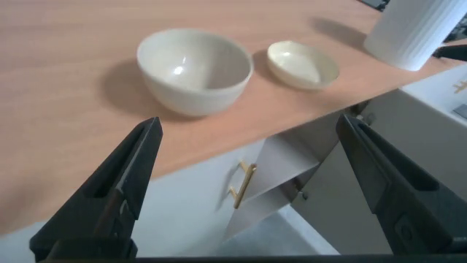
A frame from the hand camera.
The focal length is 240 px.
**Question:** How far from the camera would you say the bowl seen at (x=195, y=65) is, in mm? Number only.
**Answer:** 363

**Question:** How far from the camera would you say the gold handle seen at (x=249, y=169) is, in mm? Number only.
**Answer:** 405

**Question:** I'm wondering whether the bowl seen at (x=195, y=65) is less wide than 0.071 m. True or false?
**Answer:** False.

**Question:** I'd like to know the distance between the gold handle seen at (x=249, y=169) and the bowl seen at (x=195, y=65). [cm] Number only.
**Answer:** 19.1

